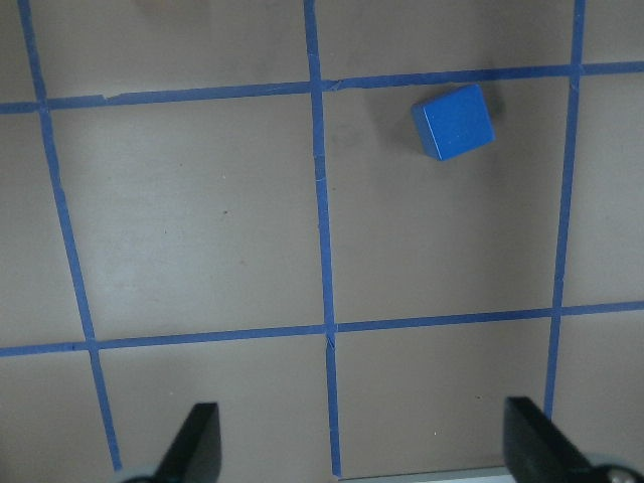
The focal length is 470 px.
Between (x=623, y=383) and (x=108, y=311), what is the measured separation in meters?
0.560

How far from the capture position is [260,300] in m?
0.475

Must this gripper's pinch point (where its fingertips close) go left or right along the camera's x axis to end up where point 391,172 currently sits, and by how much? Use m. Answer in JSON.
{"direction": "right", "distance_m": 0.053}

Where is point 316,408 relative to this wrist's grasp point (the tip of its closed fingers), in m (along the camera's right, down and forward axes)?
(-0.020, 0.124, 0.352)

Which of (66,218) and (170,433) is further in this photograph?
(170,433)

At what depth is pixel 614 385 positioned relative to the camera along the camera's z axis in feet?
1.698

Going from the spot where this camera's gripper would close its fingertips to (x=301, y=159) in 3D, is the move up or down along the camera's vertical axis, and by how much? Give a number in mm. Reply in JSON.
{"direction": "up", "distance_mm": 135}

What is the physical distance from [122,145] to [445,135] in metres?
0.289

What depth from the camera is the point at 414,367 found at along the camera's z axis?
503 millimetres

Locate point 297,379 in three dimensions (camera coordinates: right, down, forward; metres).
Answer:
(-0.029, 0.148, 0.502)

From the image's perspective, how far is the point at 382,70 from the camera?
0.420m

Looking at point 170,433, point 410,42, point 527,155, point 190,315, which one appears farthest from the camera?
point 170,433

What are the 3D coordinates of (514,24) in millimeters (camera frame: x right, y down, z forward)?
(169, -192, 413)

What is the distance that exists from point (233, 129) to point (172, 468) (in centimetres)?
35.8

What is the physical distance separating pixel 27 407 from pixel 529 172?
0.573m

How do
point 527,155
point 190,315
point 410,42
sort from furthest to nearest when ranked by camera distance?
point 190,315, point 527,155, point 410,42

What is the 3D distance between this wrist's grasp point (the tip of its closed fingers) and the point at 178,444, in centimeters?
6.4

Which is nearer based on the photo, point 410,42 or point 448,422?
point 410,42

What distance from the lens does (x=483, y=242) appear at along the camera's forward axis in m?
0.467

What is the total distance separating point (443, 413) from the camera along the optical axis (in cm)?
51.9

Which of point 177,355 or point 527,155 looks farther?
point 177,355

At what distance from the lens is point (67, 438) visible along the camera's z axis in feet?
1.678

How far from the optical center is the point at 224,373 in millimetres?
496

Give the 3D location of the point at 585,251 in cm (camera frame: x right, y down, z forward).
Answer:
(26.5, 1.0, 47.4)

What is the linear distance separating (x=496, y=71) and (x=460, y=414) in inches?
14.13

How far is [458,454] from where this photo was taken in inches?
21.06
